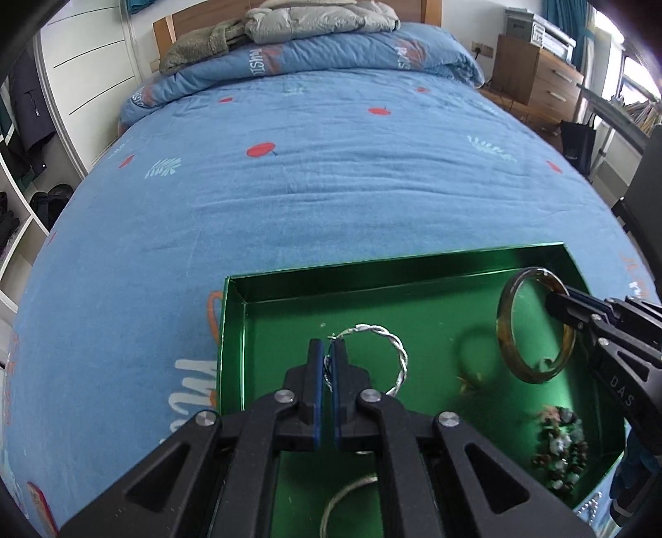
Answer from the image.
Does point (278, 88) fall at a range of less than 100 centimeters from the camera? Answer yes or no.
yes
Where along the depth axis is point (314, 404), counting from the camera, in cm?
7.6 centimeters
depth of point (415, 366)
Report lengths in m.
0.152 meters
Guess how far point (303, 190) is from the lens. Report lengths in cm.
26.0 centimeters
